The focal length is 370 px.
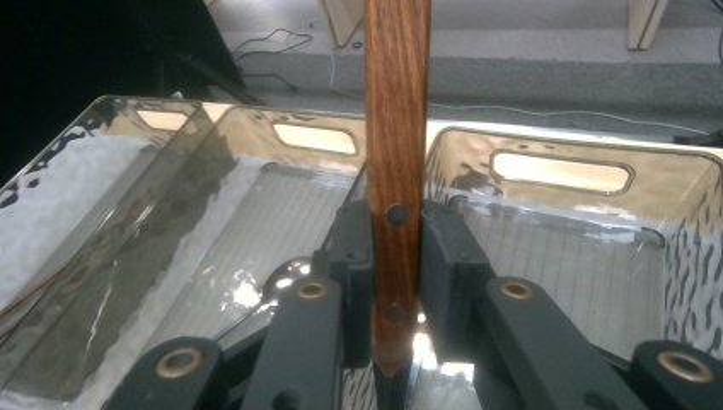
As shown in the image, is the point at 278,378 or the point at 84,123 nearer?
the point at 278,378

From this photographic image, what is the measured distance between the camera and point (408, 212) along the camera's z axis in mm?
88

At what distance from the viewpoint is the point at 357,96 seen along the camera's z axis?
64.41 inches

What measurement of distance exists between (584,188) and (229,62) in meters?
1.438

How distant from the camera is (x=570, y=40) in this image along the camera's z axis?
137.2 cm

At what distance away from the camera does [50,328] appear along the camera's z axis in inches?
9.23

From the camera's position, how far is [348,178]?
0.350 m

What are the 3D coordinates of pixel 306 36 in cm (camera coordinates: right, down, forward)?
(-26.2, -80.3, 176.8)

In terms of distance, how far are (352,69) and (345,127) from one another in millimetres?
1397

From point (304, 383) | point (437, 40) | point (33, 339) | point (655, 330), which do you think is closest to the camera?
point (304, 383)

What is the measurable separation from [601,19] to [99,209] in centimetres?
171.3

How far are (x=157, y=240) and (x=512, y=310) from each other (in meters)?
0.300

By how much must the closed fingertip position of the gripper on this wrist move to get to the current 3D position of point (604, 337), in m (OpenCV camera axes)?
(0.142, 0.076, 0.116)

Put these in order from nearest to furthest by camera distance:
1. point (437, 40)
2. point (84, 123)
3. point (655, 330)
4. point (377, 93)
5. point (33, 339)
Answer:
point (377, 93)
point (655, 330)
point (33, 339)
point (84, 123)
point (437, 40)

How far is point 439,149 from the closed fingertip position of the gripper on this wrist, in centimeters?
16.1

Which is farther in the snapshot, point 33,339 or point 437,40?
point 437,40

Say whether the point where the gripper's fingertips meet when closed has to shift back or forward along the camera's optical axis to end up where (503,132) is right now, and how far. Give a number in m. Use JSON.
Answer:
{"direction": "forward", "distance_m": 0.132}

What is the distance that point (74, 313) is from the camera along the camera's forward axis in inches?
9.68

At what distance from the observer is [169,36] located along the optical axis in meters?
1.299

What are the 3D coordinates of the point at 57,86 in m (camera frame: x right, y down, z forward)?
(-0.840, -0.328, 1.017)

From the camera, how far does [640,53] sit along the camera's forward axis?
1.257 m

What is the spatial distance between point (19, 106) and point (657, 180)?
1.295m

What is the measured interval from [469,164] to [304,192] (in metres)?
0.156

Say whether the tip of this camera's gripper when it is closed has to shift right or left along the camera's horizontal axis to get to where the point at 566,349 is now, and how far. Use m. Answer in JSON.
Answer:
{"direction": "right", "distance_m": 0.021}

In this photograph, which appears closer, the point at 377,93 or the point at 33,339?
the point at 377,93

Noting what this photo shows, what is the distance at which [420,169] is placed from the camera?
8.5cm

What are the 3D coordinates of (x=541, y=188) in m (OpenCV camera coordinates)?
(0.131, -0.012, 0.268)
